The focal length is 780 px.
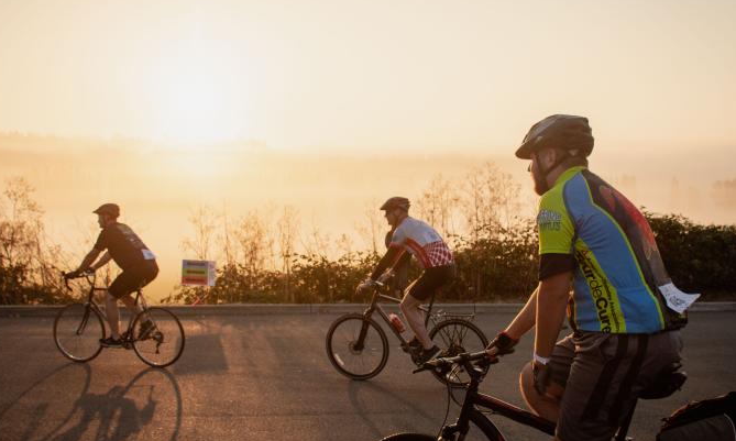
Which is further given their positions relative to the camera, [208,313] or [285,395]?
[208,313]

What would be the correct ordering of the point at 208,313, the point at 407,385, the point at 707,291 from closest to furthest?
the point at 407,385, the point at 208,313, the point at 707,291

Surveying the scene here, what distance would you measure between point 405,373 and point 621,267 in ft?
20.5

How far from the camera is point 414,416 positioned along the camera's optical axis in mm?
7250

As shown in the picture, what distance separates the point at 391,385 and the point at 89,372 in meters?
3.55

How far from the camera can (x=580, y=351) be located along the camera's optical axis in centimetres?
324

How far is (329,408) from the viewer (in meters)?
7.47

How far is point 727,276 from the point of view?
1593 centimetres

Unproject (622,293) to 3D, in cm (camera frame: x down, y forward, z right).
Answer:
(29, 315, 101)

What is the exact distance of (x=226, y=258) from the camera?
1533 cm

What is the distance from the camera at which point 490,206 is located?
1613cm

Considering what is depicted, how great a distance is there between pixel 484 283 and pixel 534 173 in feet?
39.3

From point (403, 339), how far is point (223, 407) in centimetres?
225

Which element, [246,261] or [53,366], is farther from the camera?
[246,261]

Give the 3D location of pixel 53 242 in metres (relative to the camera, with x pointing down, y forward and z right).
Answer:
(0.43, 14.90, -6.07)

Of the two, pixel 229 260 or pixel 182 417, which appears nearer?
pixel 182 417

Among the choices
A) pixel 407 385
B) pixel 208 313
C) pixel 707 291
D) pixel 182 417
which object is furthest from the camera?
pixel 707 291

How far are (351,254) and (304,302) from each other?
1.46 meters

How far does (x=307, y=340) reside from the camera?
1112 centimetres

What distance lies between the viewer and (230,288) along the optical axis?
14.9 m

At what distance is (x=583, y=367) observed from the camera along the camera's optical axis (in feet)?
10.5

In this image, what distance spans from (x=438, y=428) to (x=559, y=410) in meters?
3.61

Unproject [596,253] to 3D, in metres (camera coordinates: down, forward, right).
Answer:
(0.13, 3.18, 0.92)
